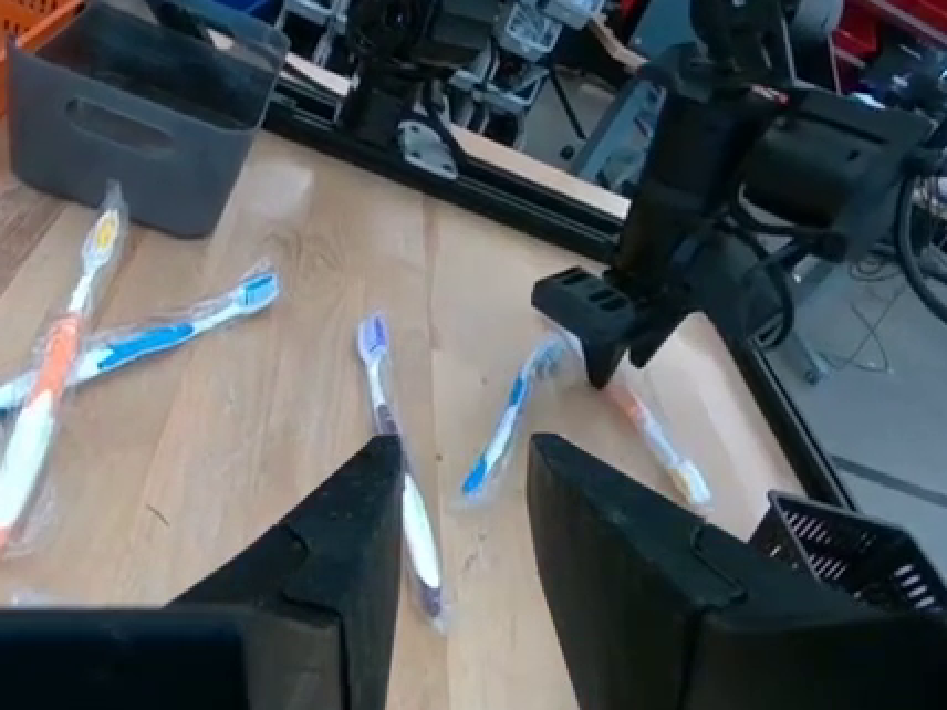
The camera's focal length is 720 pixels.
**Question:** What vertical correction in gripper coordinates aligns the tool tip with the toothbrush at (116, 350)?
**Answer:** 2.7 in down.

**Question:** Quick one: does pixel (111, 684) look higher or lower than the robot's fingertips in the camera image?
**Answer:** Lower.

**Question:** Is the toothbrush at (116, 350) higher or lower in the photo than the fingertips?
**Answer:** Higher.

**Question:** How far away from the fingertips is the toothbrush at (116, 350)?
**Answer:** 10.8 in.

